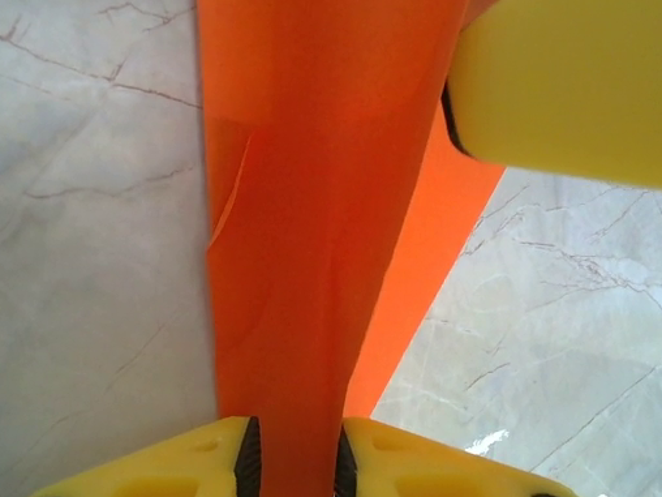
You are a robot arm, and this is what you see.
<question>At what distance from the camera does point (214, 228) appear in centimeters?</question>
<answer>8.9</answer>
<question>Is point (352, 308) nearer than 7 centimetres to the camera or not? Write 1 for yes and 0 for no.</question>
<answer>0</answer>
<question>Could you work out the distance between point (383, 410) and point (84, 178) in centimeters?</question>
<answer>8.1</answer>
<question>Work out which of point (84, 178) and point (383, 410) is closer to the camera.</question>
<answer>point (84, 178)</answer>
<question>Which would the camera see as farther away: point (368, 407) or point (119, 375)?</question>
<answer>point (368, 407)</answer>
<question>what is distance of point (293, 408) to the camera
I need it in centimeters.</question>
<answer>9.5</answer>
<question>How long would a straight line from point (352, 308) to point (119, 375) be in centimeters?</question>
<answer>4.5</answer>
